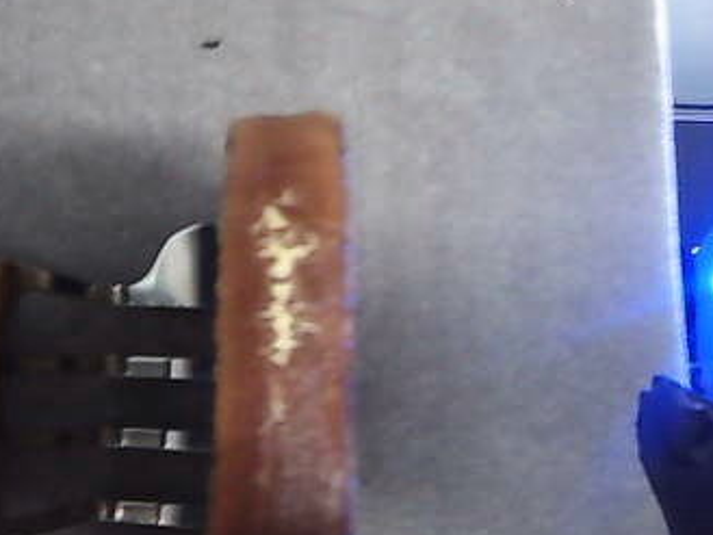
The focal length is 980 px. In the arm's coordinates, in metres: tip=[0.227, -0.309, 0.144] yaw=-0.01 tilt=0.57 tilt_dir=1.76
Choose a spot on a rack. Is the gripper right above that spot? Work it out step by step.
Rack: at (70, 453)
Going straight down, the gripper lands at: (312, 414)
Gap right in the image ≈ -0.081 m
Gap up in the image ≈ -0.010 m
Image right, in the arm's axes = (cos(yaw), sin(yaw)) = (cos(-0.01), sin(-0.01)) = (1.000, -0.010)
Image up, in the arm's axes = (-sin(yaw), cos(yaw)) = (0.010, 1.000)
Move = gap right * image right + gap up * image up = -0.081 * (1.000, -0.010) + (-0.010) * (0.010, 1.000) = (-0.081, -0.009) m
Target = tip + move = (0.227, -0.309) + (-0.081, -0.009) = (0.146, -0.318) m
Length of the move = sqrt((-0.081)^2 + (-0.009)^2) = 0.081 m
Lined up (within 0.02 m)? 0.081 >= 0.02, so no
